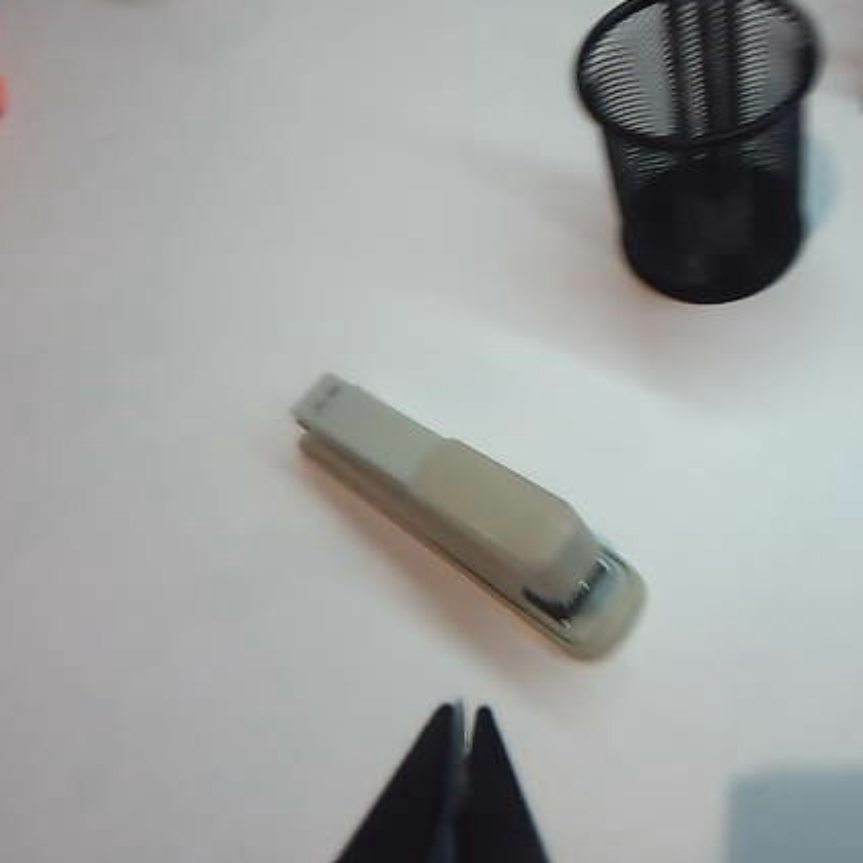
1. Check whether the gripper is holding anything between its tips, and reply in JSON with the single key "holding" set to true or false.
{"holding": false}
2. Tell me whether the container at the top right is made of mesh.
Yes, it is made of mesh.
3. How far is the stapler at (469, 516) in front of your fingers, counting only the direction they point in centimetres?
17.5 cm more.
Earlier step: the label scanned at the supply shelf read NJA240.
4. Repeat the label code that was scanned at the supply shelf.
NJA240
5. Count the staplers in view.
One stapler
